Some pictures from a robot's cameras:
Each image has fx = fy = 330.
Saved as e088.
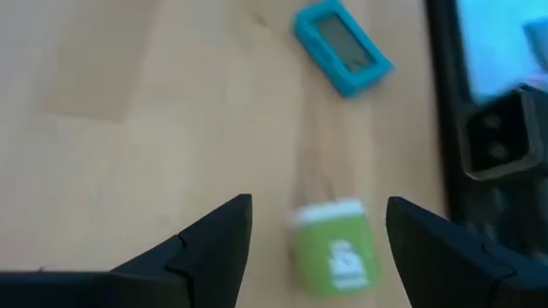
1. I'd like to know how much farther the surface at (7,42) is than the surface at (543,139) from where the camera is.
0.026 metres
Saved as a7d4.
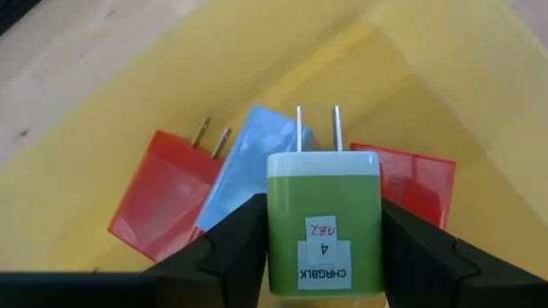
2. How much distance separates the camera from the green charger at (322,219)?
0.086 metres
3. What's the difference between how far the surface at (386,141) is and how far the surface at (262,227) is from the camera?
0.077 metres
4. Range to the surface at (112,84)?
0.201 metres
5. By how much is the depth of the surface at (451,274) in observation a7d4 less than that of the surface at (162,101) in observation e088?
0.124 metres
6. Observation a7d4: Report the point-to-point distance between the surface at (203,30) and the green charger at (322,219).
0.150 metres
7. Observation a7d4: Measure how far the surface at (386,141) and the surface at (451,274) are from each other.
0.114 metres
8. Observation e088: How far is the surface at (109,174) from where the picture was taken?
0.164 metres
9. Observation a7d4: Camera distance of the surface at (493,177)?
0.154 metres
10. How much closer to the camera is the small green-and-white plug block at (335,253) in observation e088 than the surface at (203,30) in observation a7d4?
0.052 metres
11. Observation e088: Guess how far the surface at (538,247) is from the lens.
0.158 metres
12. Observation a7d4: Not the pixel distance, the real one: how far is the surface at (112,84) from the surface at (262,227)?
0.159 metres
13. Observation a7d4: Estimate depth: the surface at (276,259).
0.087 metres
